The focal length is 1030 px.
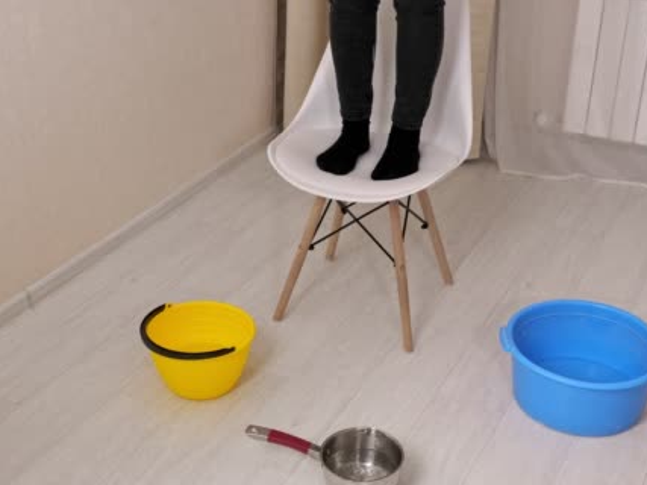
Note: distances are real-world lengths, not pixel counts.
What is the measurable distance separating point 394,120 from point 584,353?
63 centimetres

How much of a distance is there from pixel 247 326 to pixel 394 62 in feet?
2.26

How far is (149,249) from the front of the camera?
2578 millimetres

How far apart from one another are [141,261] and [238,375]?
0.58 metres

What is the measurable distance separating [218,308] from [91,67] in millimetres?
644

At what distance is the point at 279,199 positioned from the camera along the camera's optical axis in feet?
9.38

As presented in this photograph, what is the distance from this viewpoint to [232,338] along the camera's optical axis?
2.13m

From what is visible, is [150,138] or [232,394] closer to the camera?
[232,394]

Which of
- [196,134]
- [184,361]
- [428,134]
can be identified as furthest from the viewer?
[196,134]

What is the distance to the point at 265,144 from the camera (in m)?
3.19

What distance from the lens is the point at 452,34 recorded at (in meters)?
2.23

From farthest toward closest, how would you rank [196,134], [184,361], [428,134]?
[196,134]
[428,134]
[184,361]

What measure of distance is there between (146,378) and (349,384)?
0.42m

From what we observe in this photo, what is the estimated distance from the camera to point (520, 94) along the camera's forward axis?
2990 mm

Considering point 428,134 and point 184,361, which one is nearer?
point 184,361

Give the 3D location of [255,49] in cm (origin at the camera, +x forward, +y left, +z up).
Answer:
(299, 20, 56)

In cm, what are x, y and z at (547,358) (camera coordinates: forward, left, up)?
(216, -47, -24)

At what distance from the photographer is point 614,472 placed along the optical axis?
1.90 m

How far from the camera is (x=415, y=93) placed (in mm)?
2120

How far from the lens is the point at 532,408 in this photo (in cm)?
201

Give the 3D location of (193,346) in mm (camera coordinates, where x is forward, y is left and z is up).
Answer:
(2157, 273, -217)

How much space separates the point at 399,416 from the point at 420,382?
0.12 meters

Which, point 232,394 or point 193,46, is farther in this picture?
point 193,46
